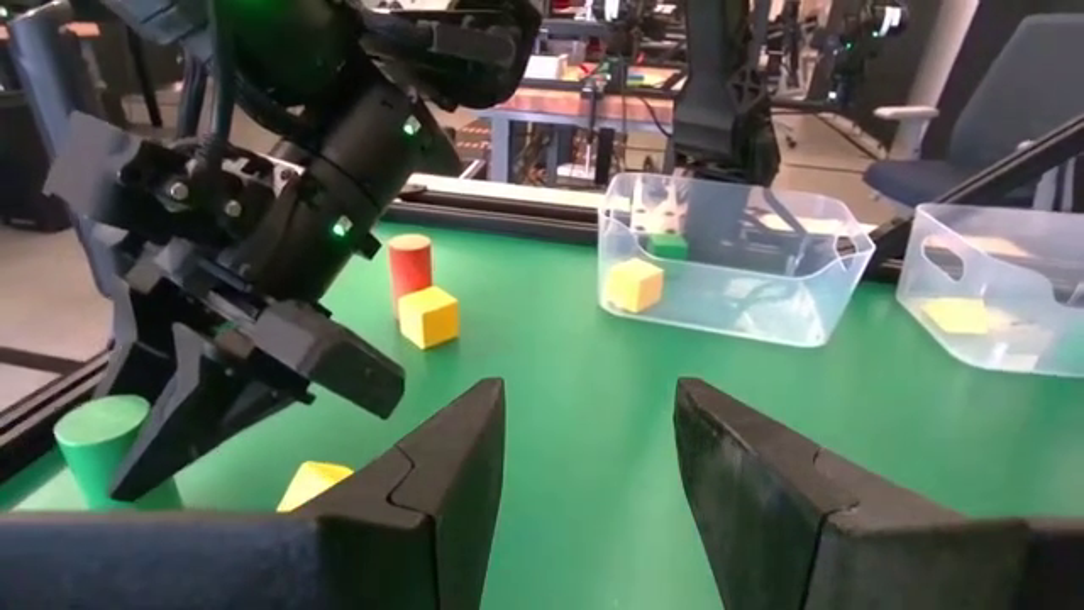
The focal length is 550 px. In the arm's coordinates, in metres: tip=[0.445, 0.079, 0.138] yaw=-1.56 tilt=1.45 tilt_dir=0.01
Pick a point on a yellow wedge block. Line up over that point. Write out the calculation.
Yellow wedge block: at (317, 475)
Spot straight below the gripper: below the image
Error right in the image ≈ -0.112 m
Error up in the image ≈ 0.101 m
Image right, in the arm's axes = (cos(yaw), sin(yaw)) = (cos(-1.56), sin(-1.56)) = (0.011, -1.000)
Image up, in the arm's axes = (-sin(yaw), cos(yaw)) = (1.000, 0.011)
Move = error right × image right + error up × image up = -0.112 × (0.011, -1.000) + 0.101 × (1.000, 0.011) = (0.100, 0.113) m
Goal = tip + move = (0.445, 0.079) + (0.100, 0.113) = (0.545, 0.192) m
Length of the move = √(0.100² + 0.113²) = 0.151 m
Lined up already (within 0.02 m)? 0.151 ≥ 0.02, so no
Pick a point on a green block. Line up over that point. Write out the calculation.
Green block: at (671, 244)
Spot straight below the gripper: below the image
Error right in the image ≈ 0.105 m
Error up in the image ≈ 0.377 m
Image right, in the arm's axes = (cos(yaw), sin(yaw)) = (cos(-1.56), sin(-1.56)) = (0.011, -1.000)
Image up, in the arm's axes = (-sin(yaw), cos(yaw)) = (1.000, 0.011)
Move = error right × image right + error up × image up = 0.105 × (0.011, -1.000) + 0.377 × (1.000, 0.011) = (0.378, -0.101) m
Goal = tip + move = (0.445, 0.079) + (0.378, -0.101) = (0.823, -0.022) m
Length of the move = √(0.378² + (-0.101)²) = 0.391 m
Lined up already (within 0.02 m)? 0.391 ≥ 0.02, so no
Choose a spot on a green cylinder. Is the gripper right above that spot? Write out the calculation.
Green cylinder: at (95, 432)
Spot straight below the gripper: below the image
Error right in the image ≈ -0.184 m
Error up in the image ≈ 0.078 m
Image right, in the arm's axes = (cos(yaw), sin(yaw)) = (cos(-1.56), sin(-1.56)) = (0.011, -1.000)
Image up, in the arm's axes = (-sin(yaw), cos(yaw)) = (1.000, 0.011)
Move = error right × image right + error up × image up = -0.184 × (0.011, -1.000) + 0.078 × (1.000, 0.011) = (0.076, 0.185) m
Goal = tip + move = (0.445, 0.079) + (0.076, 0.185) = (0.521, 0.264) m
Length of the move = √(0.076² + 0.185²) = 0.200 m
Lined up (within 0.02 m)? 0.200 ≥ 0.02, so no
